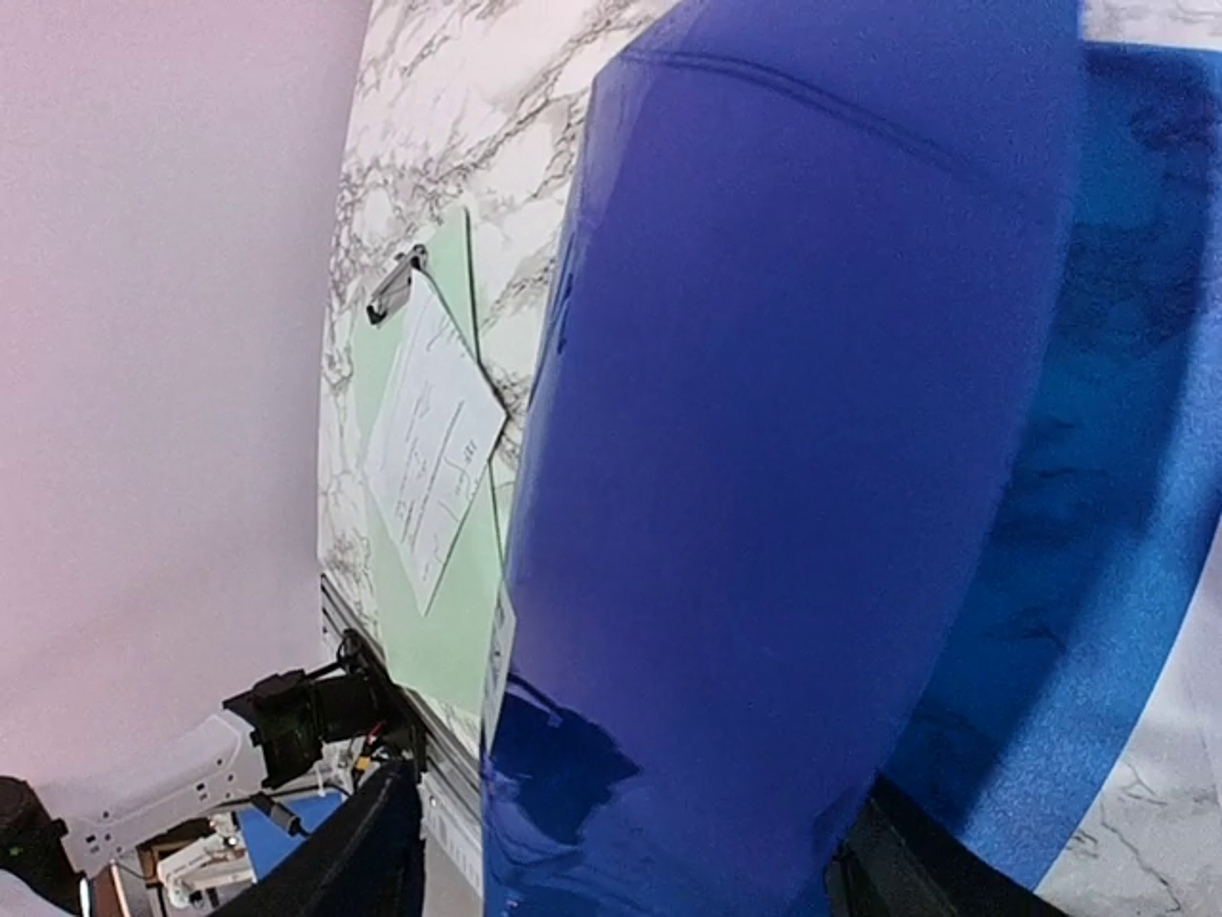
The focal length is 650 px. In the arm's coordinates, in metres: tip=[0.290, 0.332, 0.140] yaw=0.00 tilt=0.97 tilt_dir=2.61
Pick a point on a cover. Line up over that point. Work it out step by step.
Cover: pixel (800, 440)
Going straight down, the gripper lands at: (930, 637)
Offset right in the image ≈ -0.044 m
Offset up in the image ≈ 0.056 m
Image right, in the arm's axes = (cos(yaw), sin(yaw)) = (cos(0.00), sin(0.00)) = (1.000, 0.000)
Image up, in the arm's axes = (-sin(yaw), cos(yaw)) = (0.000, 1.000)
Move = offset right * image right + offset up * image up = -0.044 * (1.000, 0.000) + 0.056 * (0.000, 1.000) = (-0.044, 0.056) m
Target = tip + move = (0.290, 0.332) + (-0.044, 0.056) = (0.246, 0.388) m
Distance to move = sqrt((-0.044)^2 + 0.056^2) = 0.071 m
Already lined up (within 0.02 m)? 0.071 >= 0.02, so no
